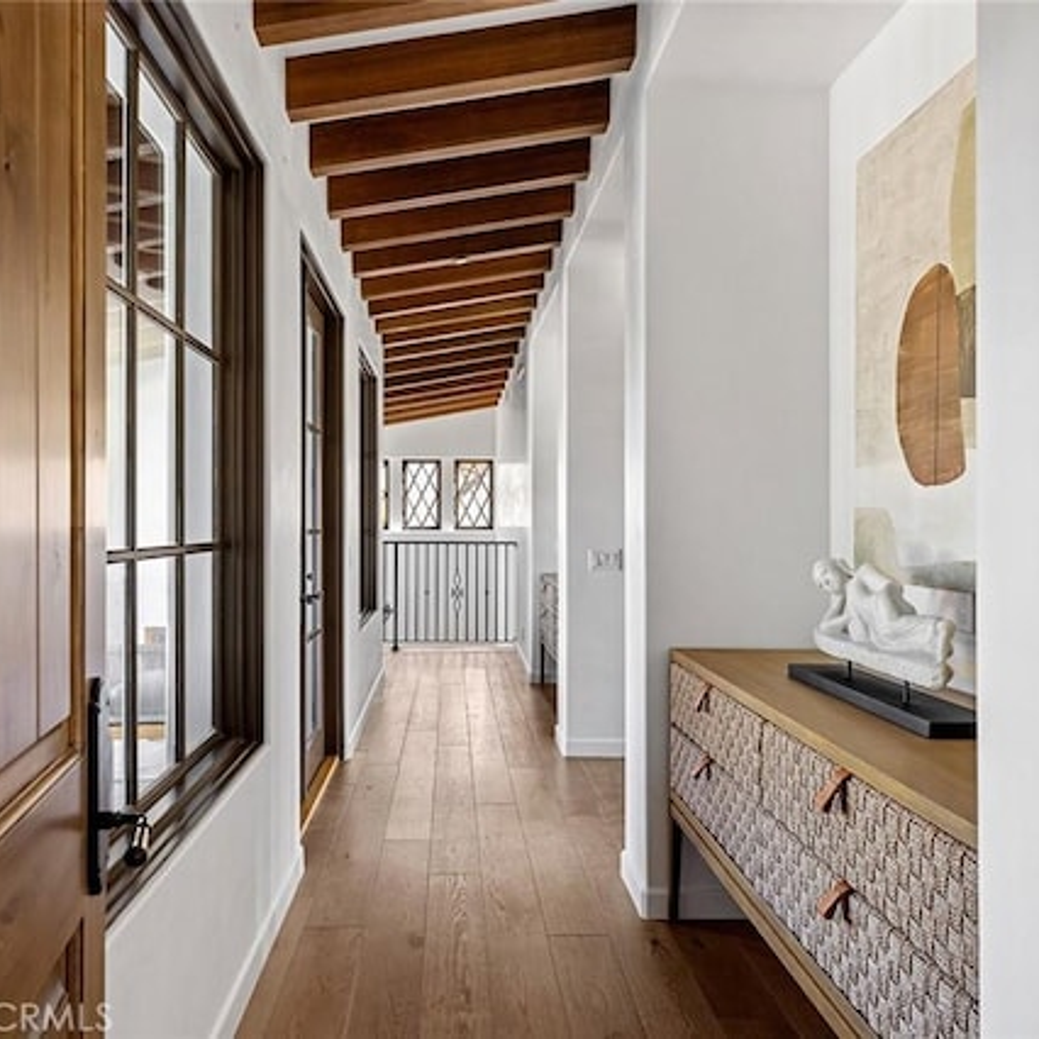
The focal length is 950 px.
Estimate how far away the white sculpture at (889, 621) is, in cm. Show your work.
Edges: (812, 579), (954, 627)
Real size: about 32.1 cm
Size in pixels = sqrt((954 - 812)^2 + (627 - 579)^2) = 150 px
Depth = focal length * real size / size in pixels = 950 * 32.1 / 150 = 203.3 cm
